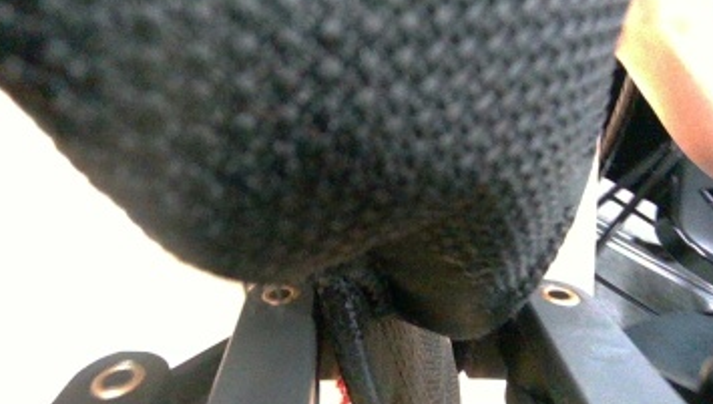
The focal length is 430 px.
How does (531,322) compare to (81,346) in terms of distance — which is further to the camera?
(81,346)

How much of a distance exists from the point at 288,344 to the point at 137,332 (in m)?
0.173

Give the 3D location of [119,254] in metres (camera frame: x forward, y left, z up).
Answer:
(0.223, 0.123, -0.027)

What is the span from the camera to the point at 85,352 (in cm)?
19.1

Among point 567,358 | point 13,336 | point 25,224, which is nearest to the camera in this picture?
point 567,358

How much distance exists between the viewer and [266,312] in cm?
7.0

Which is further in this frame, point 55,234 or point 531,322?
point 55,234

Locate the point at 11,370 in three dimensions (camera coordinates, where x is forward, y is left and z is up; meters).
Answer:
(0.179, 0.145, -0.071)

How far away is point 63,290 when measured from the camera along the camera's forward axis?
0.671 feet

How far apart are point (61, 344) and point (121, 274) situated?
0.040 meters

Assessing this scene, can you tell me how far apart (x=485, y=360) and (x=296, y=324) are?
0.122ft

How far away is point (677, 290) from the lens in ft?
2.798

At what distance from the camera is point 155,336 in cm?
20.3

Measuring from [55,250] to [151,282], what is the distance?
50 millimetres

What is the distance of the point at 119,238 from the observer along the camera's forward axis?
22.8 centimetres

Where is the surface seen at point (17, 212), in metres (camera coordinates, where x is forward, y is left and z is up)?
(0.220, 0.175, -0.005)

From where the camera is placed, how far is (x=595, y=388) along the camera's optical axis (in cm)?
5.4

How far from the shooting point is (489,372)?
0.081 m

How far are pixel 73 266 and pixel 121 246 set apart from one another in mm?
23

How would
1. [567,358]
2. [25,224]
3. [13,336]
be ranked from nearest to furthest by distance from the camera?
[567,358] → [13,336] → [25,224]

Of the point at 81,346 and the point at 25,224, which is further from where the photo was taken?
the point at 25,224

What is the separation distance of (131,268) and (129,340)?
1.51 inches

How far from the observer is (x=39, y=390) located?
0.584 feet
